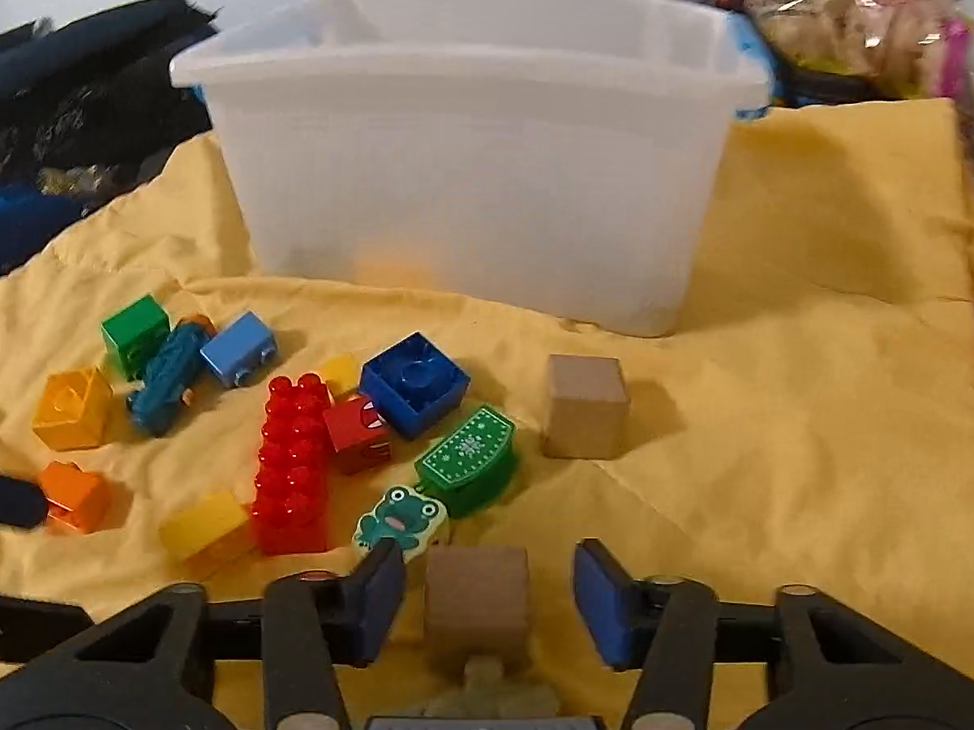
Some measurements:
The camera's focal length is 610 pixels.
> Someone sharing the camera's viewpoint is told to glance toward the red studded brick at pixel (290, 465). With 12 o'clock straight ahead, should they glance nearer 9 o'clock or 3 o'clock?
9 o'clock
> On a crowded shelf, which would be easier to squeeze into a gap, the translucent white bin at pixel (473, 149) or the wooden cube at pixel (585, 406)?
the wooden cube
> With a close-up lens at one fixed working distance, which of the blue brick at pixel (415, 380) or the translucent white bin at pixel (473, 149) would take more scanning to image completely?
the translucent white bin
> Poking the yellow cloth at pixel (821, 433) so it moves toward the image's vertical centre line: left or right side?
right
